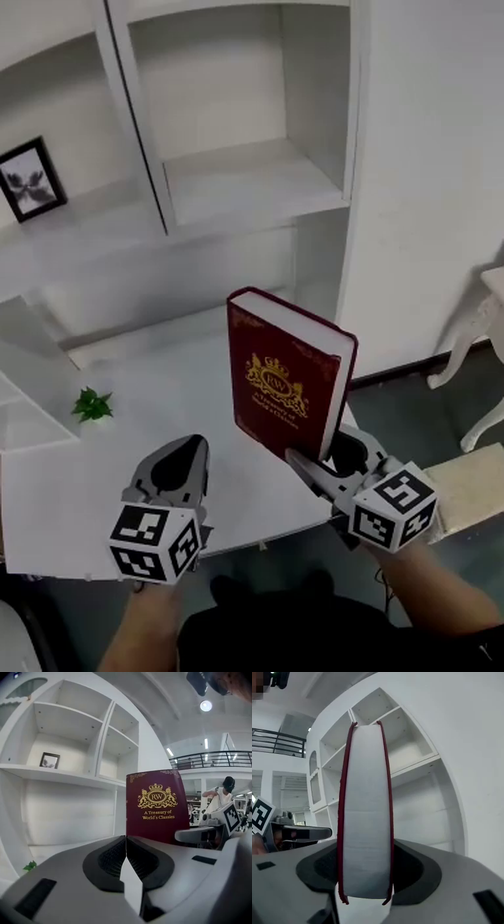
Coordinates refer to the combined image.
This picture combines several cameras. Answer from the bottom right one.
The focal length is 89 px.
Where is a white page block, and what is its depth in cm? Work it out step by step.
Position in the image: (367, 815)
Edge pixels: (344, 811), (389, 811)
Apparent span = 389 - 344 = 45 px
Actual span ≈ 4.4 cm
Distance from the camera = focal length · actual span / apparent span = 89 · 4.4 / 45 = 8.7 cm
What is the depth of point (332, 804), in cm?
62.3
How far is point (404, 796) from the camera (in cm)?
59.0
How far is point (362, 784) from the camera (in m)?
0.091
